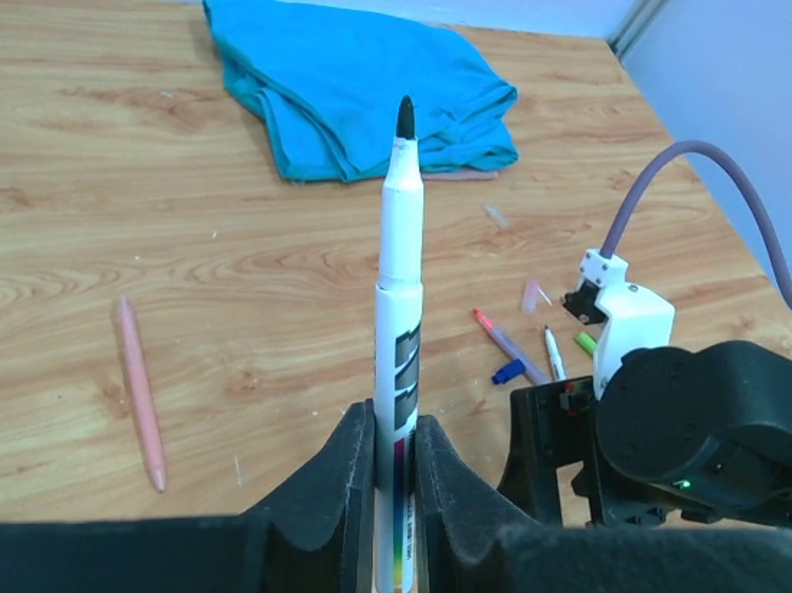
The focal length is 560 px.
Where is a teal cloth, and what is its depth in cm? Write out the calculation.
Location: (324, 72)
Endpoints: (228, 91), (516, 91)
Size in the image = 516 - 228 = 288 px
True size ~ 30.7 cm
Depth = focal length * true size / size in the image = 560 * 30.7 / 288 = 59.7 cm
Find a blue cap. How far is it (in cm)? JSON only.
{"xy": [513, 370], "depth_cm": 50.1}
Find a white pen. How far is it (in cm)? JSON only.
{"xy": [398, 302], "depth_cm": 11.4}
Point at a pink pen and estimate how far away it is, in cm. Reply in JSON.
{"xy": [154, 461], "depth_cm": 36.7}
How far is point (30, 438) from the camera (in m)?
0.353
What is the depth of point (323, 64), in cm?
55.9
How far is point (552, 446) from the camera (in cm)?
33.0
